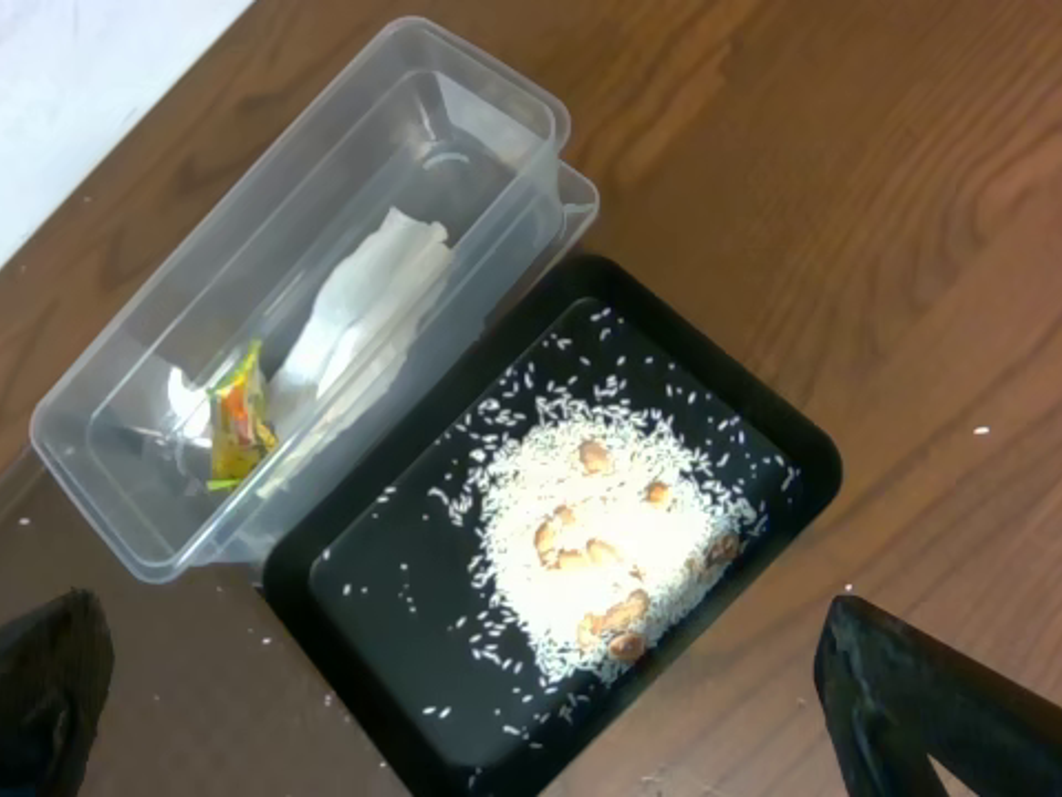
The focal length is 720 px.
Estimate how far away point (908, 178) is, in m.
0.411
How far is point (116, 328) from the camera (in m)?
0.399
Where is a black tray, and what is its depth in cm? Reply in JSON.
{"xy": [379, 541], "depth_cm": 42.8}
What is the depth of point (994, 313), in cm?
38.1
